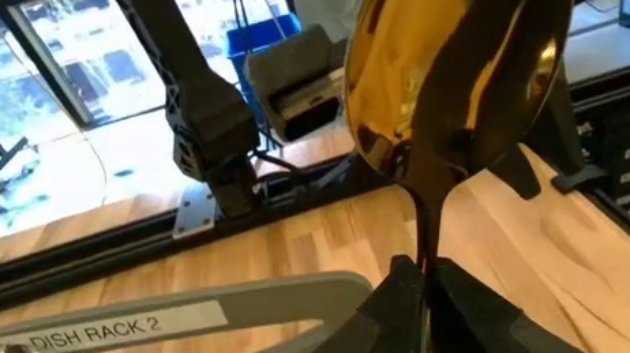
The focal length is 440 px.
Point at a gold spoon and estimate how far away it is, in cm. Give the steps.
Position in the image: (457, 40)
Edge pixels: (345, 71), (529, 126)
Apparent size = √((529 - 345)² + (126 - 71)²) = 192 px
True size ≈ 4.2 cm
Distance from the camera = focal length · true size / apparent size = 440 · 4.2 / 192 = 9.6 cm
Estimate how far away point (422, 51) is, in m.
0.089
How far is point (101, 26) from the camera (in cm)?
251.8
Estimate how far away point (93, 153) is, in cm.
257.9
